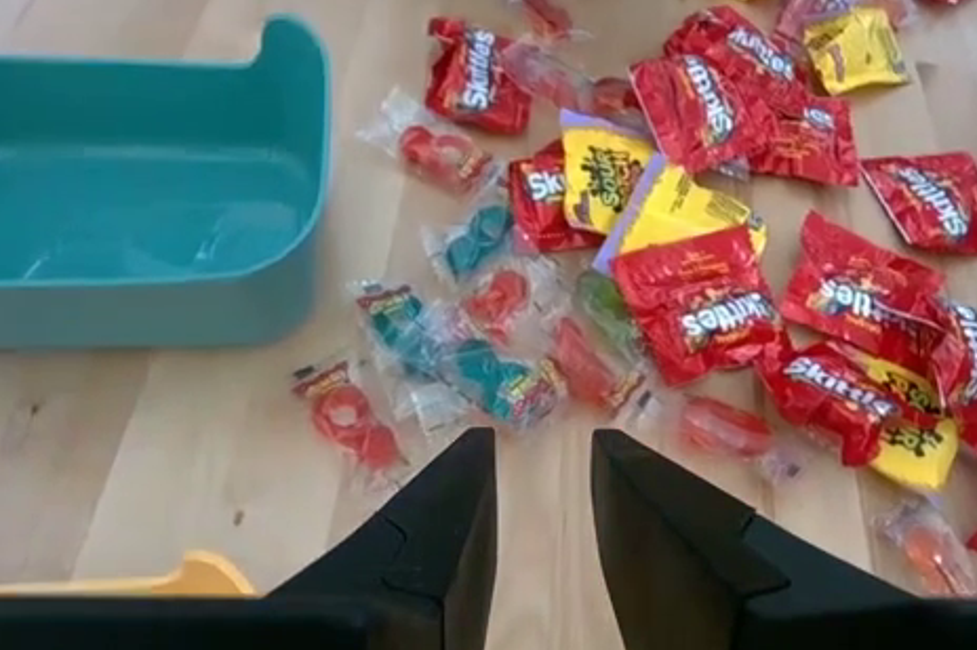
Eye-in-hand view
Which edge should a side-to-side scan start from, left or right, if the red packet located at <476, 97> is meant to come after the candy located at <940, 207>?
right
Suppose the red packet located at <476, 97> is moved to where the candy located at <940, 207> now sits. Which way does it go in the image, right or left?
right
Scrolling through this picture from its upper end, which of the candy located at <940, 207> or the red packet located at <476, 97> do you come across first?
the red packet
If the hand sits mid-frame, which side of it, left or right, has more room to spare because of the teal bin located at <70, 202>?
right
